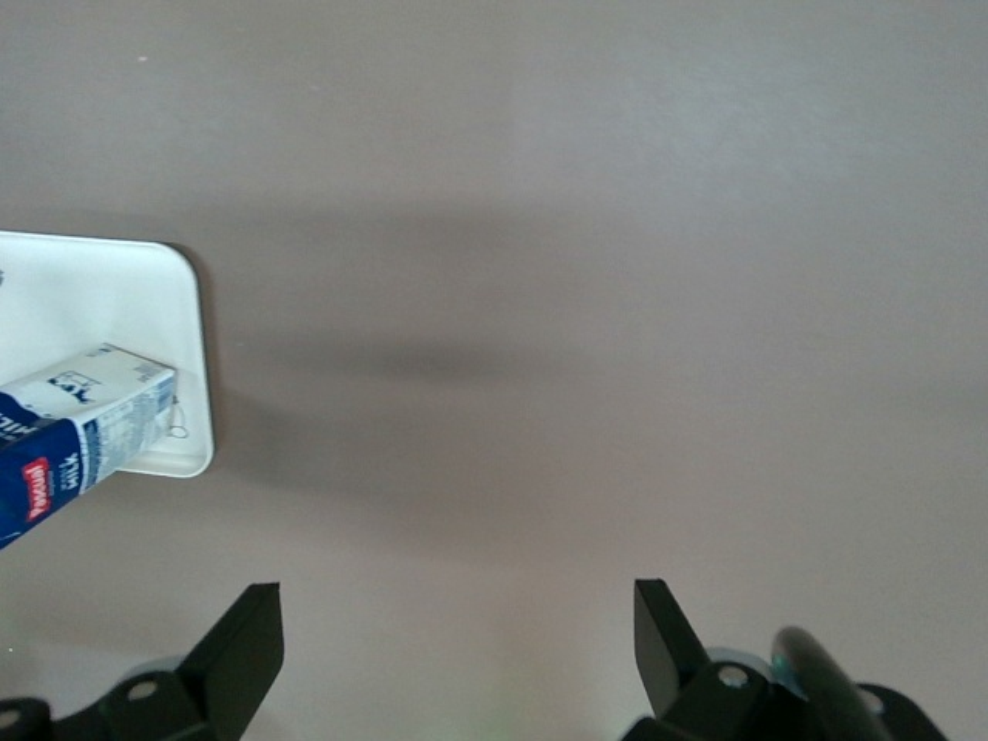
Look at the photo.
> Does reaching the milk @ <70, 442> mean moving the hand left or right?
left
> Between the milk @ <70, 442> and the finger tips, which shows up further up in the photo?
the milk @ <70, 442>
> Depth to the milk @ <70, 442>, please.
about 16.8 inches
